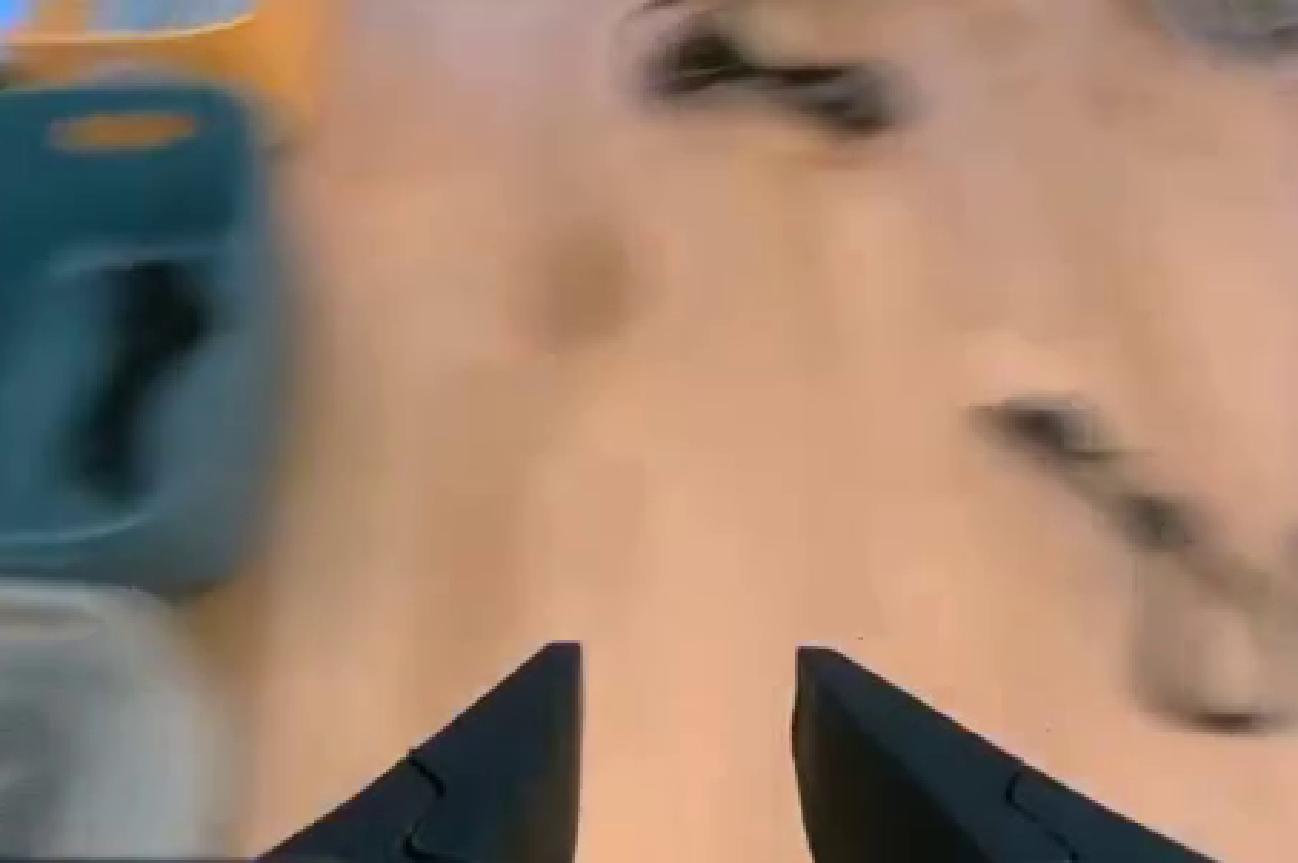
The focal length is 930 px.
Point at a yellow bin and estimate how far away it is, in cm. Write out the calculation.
Pixel: (255, 52)
Endpoints: (10, 64), (318, 64)
Apparent span = 318 - 10 = 308 px
Physical span ≈ 13.8 cm
Depth = focal length · physical span / apparent span = 930 · 13.8 / 308 = 41.7 cm
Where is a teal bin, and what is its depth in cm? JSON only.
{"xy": [70, 467], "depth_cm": 37.4}
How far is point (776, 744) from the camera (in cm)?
32.4
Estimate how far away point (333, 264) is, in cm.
42.9
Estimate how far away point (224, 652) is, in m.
0.345
